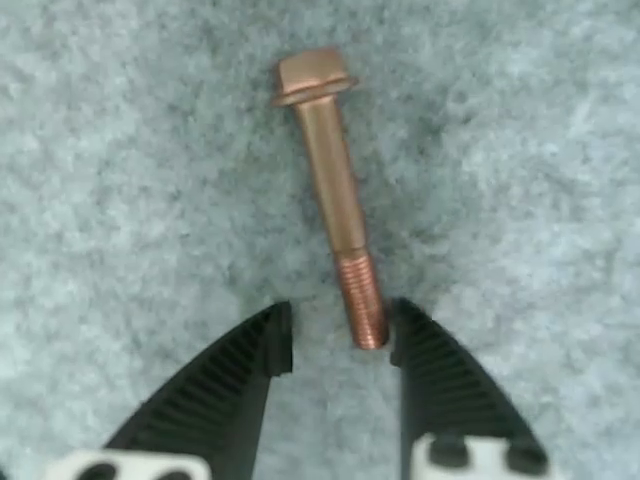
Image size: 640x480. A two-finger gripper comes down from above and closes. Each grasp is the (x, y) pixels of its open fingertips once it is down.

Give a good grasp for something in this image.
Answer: [[277, 228], [409, 205]]

